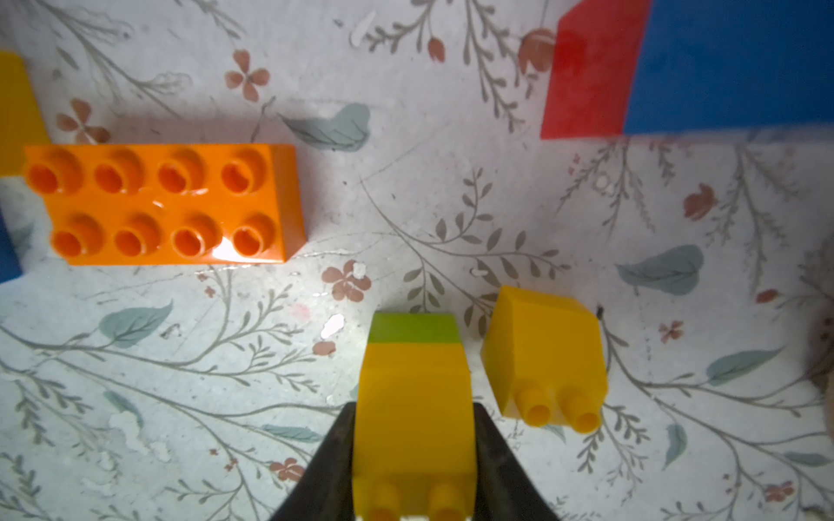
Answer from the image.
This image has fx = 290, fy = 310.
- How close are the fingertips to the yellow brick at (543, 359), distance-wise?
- 1.8 in
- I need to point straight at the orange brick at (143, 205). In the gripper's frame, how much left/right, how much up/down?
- left by 3.0 in; up by 2.5 in
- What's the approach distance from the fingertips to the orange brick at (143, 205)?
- 0.6 in
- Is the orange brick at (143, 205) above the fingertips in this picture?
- yes
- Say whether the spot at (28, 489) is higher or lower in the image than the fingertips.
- lower
